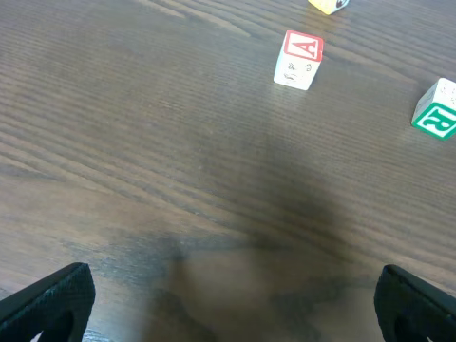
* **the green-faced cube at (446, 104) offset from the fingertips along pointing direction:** 155mm
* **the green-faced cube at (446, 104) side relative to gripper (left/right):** right
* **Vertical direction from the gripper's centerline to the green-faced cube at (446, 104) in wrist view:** up
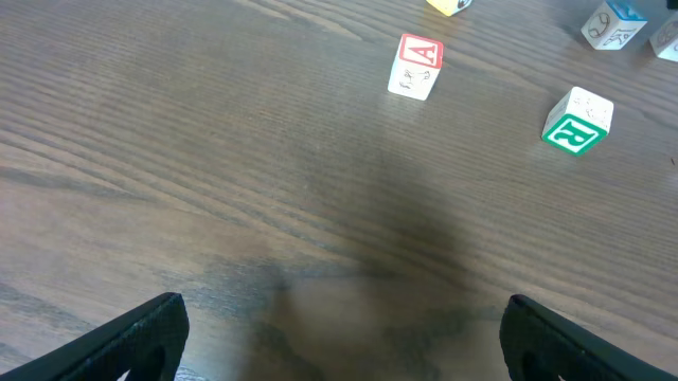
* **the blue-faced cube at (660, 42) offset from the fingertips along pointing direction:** 284mm
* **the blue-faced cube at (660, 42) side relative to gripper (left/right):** right
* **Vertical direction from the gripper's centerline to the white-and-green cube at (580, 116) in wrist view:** up
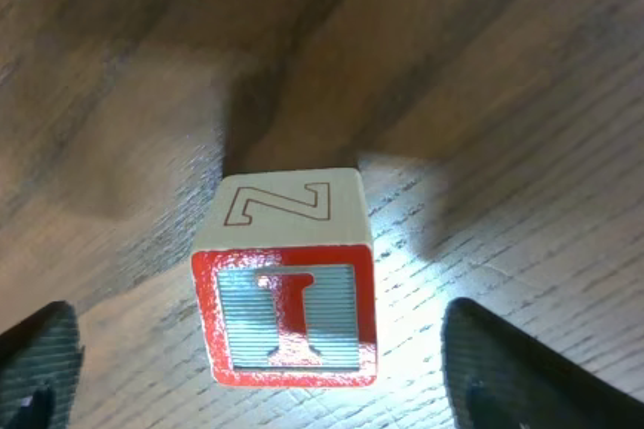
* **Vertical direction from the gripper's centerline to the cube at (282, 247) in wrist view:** up
